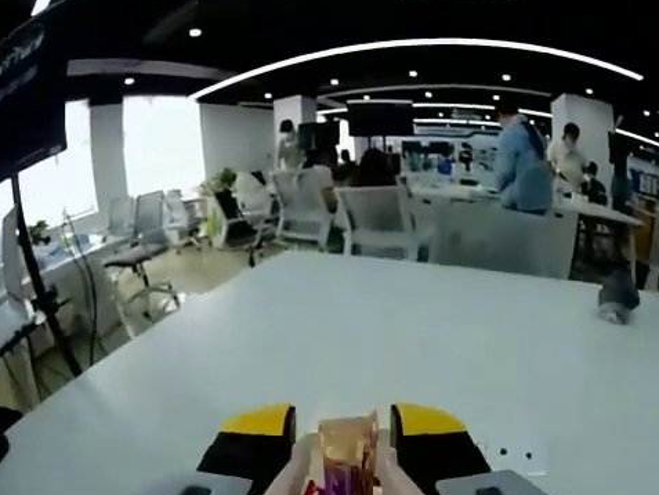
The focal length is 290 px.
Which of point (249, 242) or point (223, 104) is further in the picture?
point (223, 104)

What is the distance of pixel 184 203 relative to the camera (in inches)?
153.47

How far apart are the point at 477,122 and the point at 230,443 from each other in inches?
264.85

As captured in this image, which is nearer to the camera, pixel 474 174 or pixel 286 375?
pixel 286 375

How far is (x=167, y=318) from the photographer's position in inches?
23.58

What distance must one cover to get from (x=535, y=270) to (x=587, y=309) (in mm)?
323

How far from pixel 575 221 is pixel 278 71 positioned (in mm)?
5206

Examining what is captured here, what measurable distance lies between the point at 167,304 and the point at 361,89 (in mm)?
5551

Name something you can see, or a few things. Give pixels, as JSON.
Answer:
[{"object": "snack packet", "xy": [346, 480]}]

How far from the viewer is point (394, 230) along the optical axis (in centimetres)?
170.7

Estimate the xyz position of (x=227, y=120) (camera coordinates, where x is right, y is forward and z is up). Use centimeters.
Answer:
(-213.7, 543.8, 265.2)

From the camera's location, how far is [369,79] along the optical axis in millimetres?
5130

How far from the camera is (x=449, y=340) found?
462mm

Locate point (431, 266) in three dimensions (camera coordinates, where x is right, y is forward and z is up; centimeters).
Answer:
(29.1, 79.7, -5.1)

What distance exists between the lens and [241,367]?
0.434 m

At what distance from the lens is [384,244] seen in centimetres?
173.5

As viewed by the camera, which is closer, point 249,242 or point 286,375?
point 286,375

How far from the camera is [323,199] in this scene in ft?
6.616
